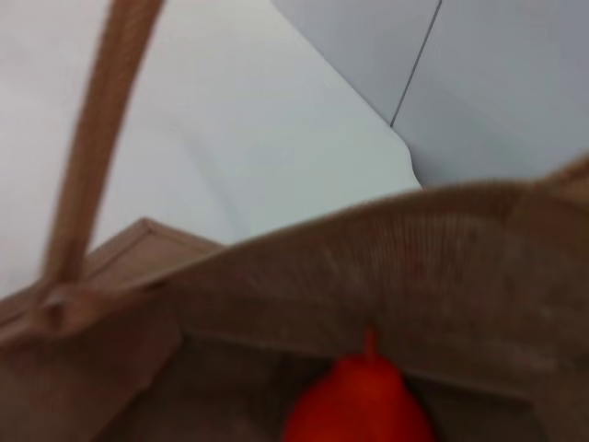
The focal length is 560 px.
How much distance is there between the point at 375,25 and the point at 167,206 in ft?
0.90

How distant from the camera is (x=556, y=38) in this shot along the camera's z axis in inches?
15.55

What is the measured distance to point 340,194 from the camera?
0.49 meters

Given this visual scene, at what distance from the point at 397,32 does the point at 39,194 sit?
1.124 feet

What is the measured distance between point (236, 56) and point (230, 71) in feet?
0.10

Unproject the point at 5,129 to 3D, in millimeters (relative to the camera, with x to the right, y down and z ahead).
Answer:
(-245, -77, 468)

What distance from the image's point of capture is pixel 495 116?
1.518 feet

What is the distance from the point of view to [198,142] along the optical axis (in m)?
0.50

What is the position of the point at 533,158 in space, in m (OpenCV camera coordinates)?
(0.185, -0.050, 0.446)

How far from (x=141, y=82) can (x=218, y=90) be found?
0.07 metres

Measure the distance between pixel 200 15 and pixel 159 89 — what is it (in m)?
0.15

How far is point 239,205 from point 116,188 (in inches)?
3.85

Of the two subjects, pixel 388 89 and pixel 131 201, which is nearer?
pixel 131 201

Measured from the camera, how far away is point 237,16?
65.0 centimetres

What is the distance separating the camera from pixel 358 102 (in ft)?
1.92

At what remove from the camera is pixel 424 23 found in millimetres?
493

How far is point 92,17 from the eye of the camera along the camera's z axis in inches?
23.55

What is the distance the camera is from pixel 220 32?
2.038ft

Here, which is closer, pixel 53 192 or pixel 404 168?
pixel 53 192

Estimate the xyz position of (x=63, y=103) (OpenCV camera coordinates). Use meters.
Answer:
(-0.211, -0.106, 0.500)

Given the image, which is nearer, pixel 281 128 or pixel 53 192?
pixel 53 192
